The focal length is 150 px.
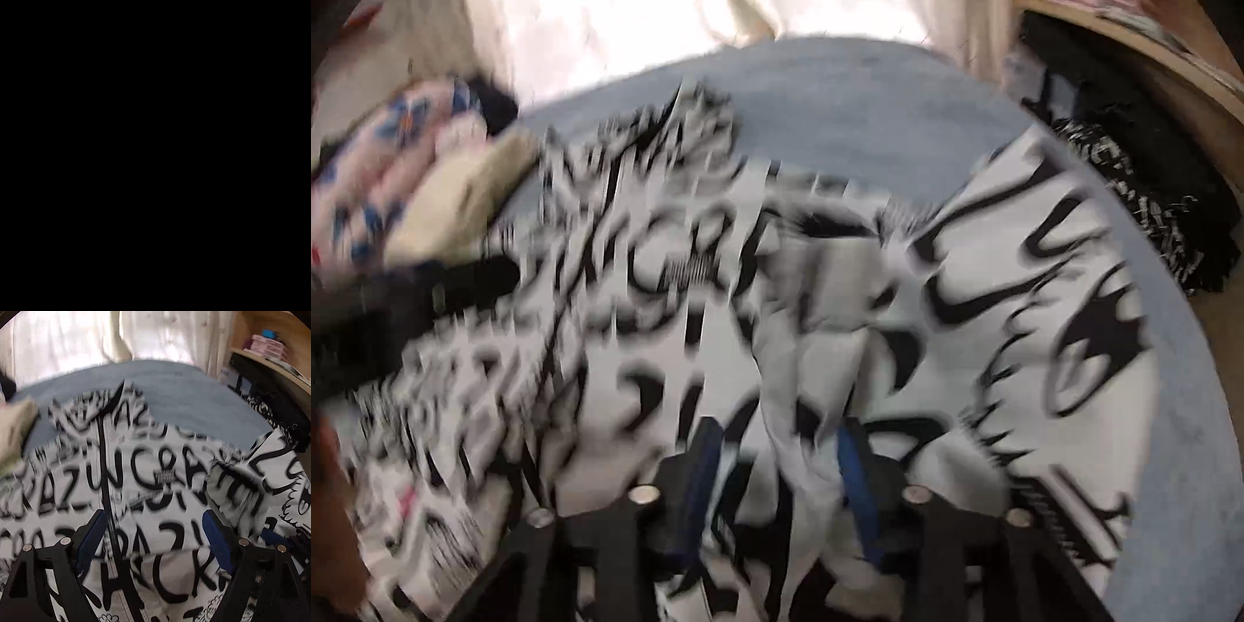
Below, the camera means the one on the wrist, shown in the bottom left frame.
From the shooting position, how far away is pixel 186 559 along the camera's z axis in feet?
0.611

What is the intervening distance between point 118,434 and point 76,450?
0.110m

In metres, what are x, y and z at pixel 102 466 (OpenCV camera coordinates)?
(-0.111, -0.001, 0.293)

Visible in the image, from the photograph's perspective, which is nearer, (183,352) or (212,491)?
(212,491)

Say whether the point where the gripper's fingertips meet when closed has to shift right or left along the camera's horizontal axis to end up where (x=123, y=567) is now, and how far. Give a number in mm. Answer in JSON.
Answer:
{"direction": "left", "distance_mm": 46}

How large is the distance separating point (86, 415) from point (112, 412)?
8.4 cm

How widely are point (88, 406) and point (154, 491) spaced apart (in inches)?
14.57

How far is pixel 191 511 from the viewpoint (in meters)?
0.246

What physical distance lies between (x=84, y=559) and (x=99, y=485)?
0.220 m

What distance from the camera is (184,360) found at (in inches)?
39.41

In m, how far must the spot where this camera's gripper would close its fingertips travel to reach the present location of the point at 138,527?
0.115

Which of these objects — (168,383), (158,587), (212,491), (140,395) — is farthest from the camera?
(168,383)

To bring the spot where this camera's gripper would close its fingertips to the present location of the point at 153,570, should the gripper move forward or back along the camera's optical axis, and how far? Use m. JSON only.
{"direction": "forward", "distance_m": 0.046}

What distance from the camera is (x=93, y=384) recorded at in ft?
1.863

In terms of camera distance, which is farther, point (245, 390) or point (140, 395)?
point (245, 390)

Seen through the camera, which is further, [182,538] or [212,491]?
[212,491]

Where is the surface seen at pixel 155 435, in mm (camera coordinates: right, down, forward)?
(0, -75, 349)

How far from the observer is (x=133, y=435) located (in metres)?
0.344

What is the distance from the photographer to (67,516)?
0.222 metres

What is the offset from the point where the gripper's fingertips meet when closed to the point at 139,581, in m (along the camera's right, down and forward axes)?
(-0.021, 0.123, 0.035)

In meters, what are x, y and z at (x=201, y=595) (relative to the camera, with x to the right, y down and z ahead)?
(0.072, 0.193, 0.150)

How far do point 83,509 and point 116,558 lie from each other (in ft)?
0.347

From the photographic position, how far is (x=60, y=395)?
51.7cm

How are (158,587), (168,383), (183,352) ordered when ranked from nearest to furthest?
(158,587), (168,383), (183,352)

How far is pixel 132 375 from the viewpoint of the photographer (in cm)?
64.8

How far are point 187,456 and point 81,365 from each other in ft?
3.733

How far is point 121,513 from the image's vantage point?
0.237 meters
